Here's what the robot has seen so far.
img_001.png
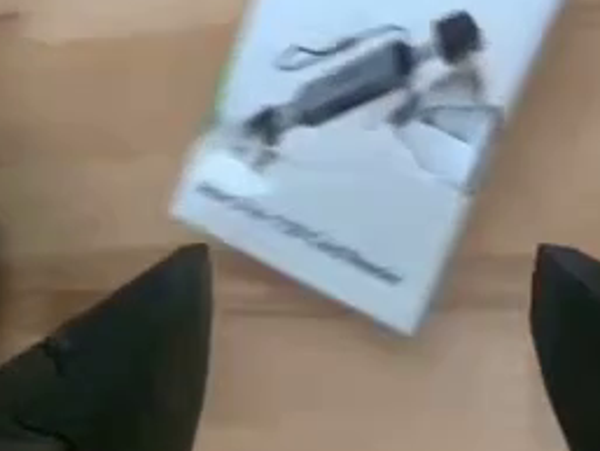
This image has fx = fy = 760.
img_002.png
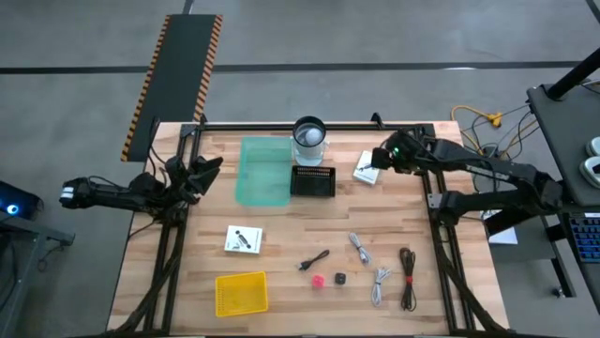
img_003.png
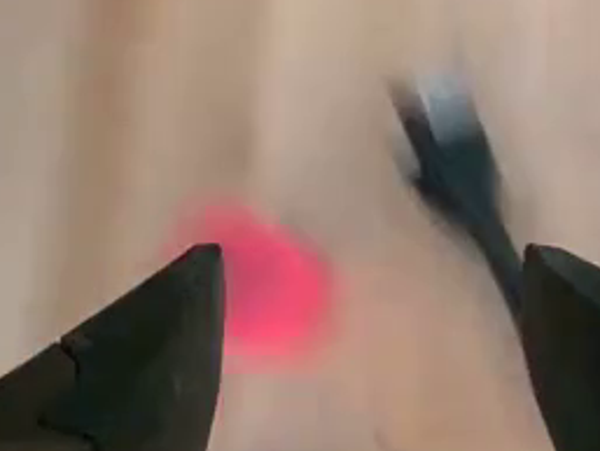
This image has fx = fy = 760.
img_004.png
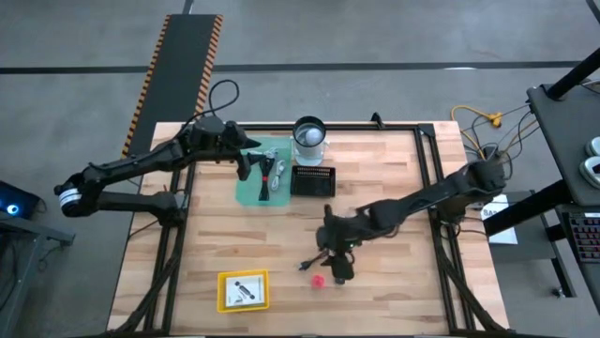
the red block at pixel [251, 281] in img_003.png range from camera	19.7 centimetres
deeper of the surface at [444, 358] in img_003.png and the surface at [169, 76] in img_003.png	the surface at [169, 76] in img_003.png
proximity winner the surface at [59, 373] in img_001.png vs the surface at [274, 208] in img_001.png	the surface at [59, 373] in img_001.png
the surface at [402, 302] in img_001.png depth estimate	22.3 centimetres
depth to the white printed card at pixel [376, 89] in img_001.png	22.2 centimetres
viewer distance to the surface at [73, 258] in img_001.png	26.8 centimetres
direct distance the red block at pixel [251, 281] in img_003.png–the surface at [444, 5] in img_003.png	10.9 centimetres
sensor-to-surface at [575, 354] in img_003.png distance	9.0 centimetres
